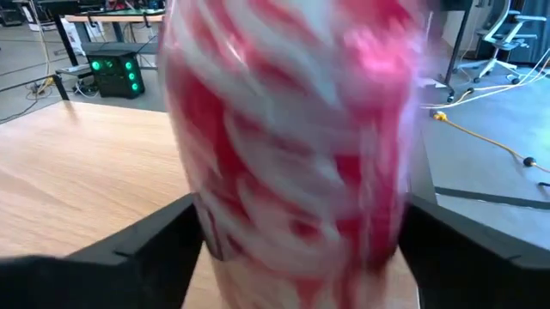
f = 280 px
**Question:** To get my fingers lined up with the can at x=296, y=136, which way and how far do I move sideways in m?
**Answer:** 0.006m left

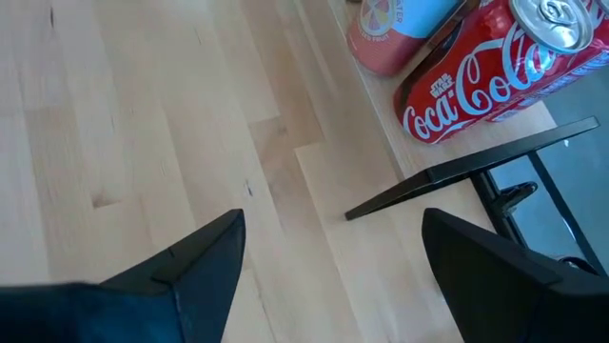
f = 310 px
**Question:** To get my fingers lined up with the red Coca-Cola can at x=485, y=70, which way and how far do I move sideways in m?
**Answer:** 0.098m right

